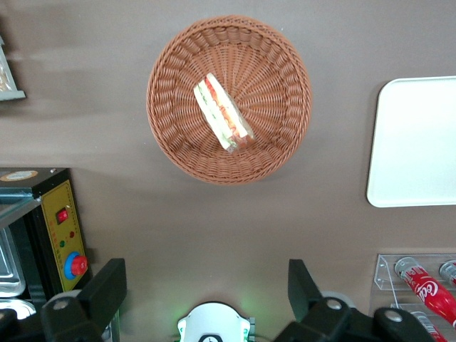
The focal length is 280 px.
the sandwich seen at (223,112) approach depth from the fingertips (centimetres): 31.5
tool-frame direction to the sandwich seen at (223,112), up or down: up
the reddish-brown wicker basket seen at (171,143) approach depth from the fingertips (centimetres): 38.4
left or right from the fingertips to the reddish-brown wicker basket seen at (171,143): left
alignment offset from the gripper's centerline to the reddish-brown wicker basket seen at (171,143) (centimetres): left 9.9, then up 5.0
